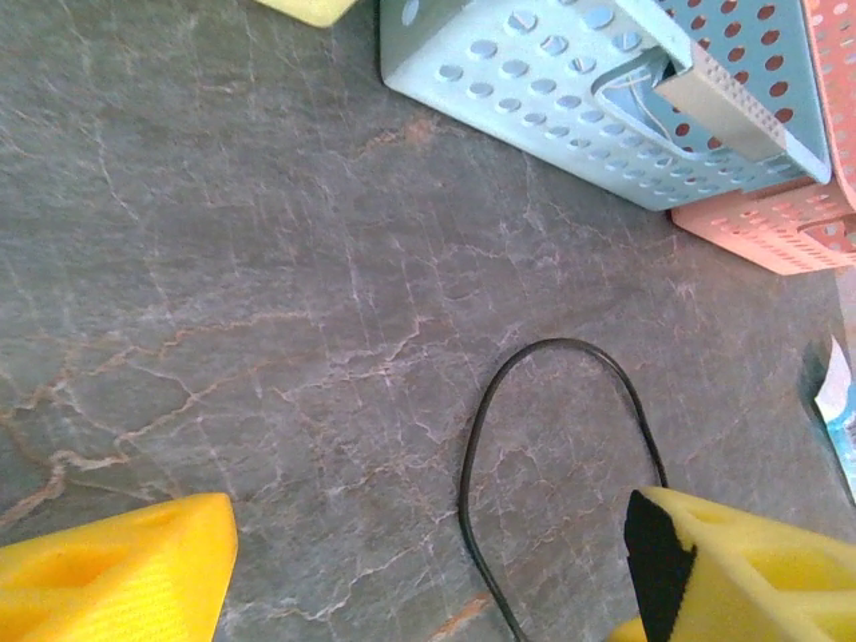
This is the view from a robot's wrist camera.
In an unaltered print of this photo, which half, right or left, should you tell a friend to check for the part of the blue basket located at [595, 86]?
right
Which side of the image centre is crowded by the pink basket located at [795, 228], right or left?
right
